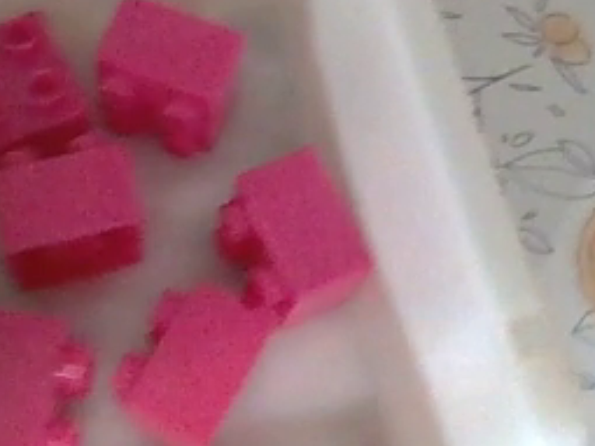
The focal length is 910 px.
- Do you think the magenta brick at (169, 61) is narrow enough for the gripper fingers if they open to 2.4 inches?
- Yes
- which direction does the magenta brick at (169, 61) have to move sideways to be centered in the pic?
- Right
